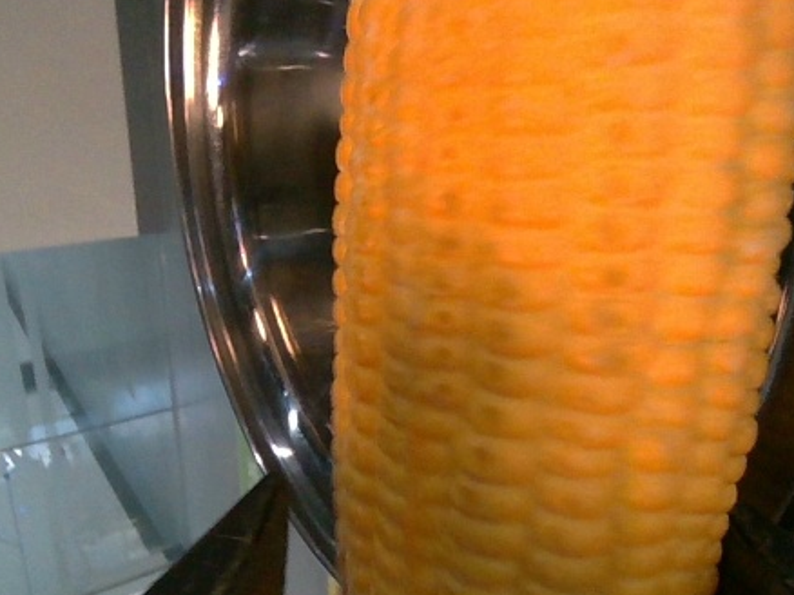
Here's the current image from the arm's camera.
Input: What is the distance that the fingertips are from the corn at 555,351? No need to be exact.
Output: roughly 4 centimetres
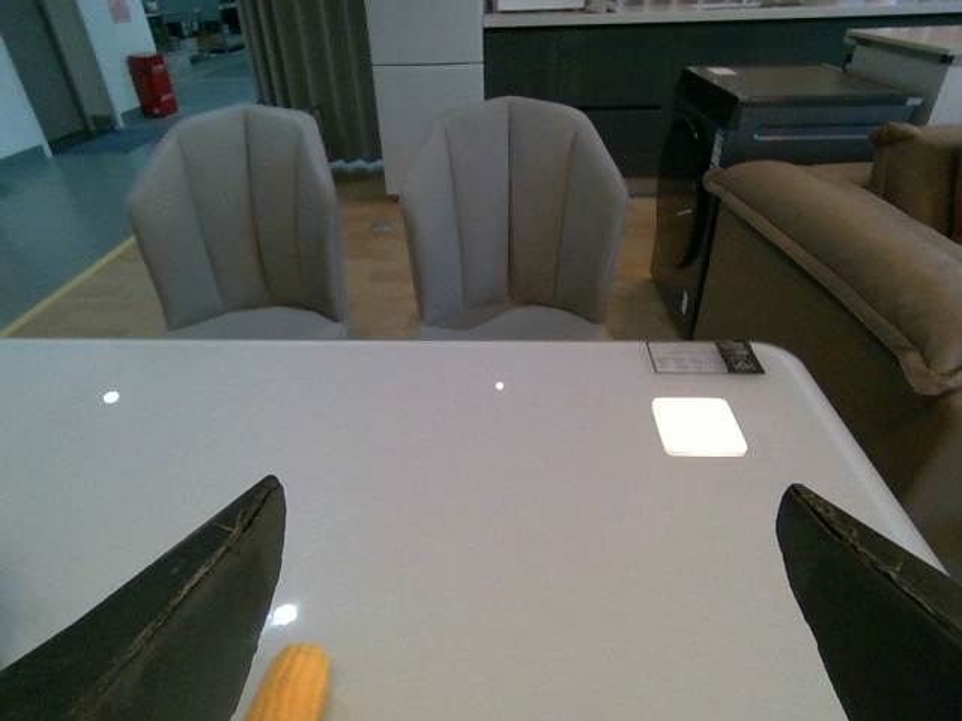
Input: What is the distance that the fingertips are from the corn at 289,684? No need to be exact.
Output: roughly 36 centimetres
